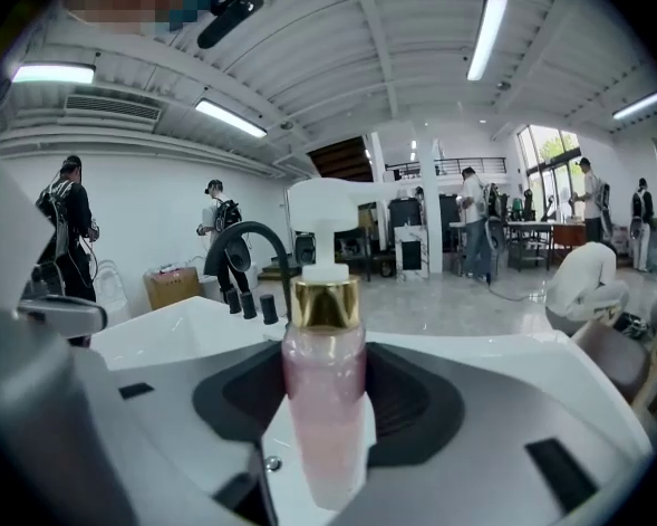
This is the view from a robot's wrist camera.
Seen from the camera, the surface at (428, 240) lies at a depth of 2.5 m.
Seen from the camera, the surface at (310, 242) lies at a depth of 2.4 m.
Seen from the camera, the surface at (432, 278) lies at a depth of 2.3 m.
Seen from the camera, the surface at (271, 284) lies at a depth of 3.2 m.
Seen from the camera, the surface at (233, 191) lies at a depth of 3.1 m.
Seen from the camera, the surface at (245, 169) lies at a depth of 3.2 m.
